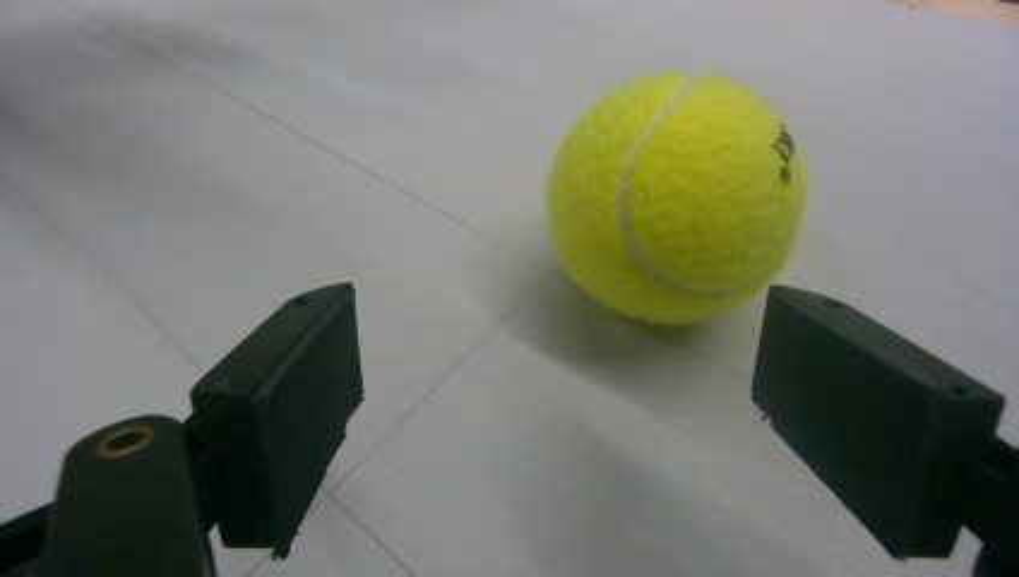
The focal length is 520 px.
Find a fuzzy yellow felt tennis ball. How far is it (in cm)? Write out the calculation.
Position in the image: (678, 200)
Opposite edges: (584, 290), (767, 107)
Apparent size = √((767 - 584)² + (290 - 107)²) = 259 px
Real size ≈ 6.2 cm
Distance from the camera = focal length × real size / apparent size = 520 × 6.2 / 259 = 12.4 cm
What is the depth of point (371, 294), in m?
0.168
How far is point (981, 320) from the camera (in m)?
0.159
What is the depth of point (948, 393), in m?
0.061
